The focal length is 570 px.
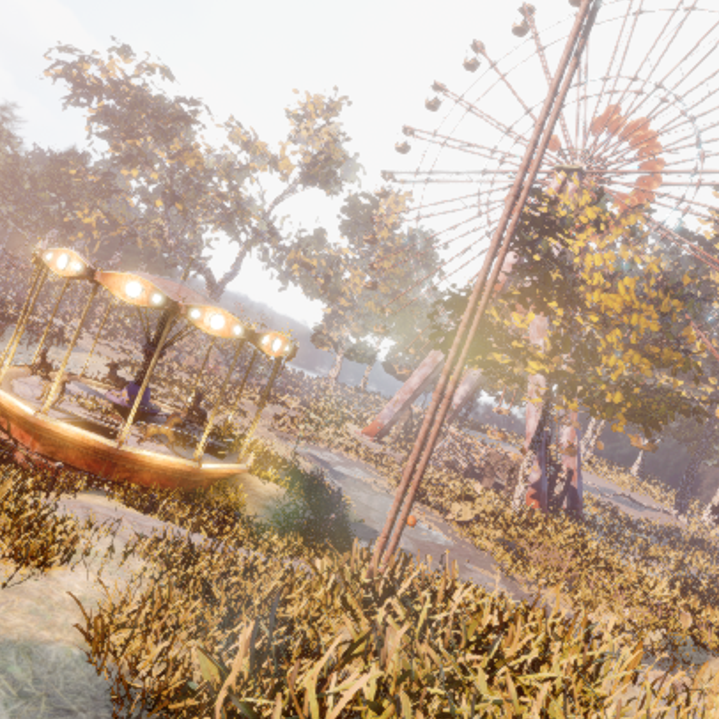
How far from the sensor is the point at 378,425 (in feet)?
162

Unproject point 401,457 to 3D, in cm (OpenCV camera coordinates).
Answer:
(306, 751, 4475)

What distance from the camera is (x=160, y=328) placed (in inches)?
648

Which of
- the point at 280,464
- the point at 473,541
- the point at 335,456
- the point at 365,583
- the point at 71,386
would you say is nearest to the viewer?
the point at 365,583

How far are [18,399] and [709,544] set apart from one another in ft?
206

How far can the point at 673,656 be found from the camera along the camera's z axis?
18.7 m

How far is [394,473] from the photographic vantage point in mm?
37429

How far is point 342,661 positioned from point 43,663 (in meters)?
3.37

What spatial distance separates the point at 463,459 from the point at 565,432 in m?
8.72

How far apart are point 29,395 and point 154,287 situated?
16.4 feet

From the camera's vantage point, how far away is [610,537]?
39986mm

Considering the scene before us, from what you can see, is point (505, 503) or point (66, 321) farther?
point (66, 321)

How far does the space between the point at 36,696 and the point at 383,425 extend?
44523 mm

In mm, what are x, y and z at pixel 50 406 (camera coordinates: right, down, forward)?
(-7923, 1179, 14066)

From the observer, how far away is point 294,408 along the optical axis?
154 feet

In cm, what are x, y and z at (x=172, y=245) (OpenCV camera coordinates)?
(-2104, -1286, 6151)

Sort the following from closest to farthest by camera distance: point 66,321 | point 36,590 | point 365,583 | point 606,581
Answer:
point 36,590 < point 365,583 < point 606,581 < point 66,321

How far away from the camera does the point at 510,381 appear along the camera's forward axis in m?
36.2

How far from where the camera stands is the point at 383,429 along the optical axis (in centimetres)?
4932

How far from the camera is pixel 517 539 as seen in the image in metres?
28.5

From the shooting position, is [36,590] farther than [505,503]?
No

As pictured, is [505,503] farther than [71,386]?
Yes

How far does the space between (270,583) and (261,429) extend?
23239 mm
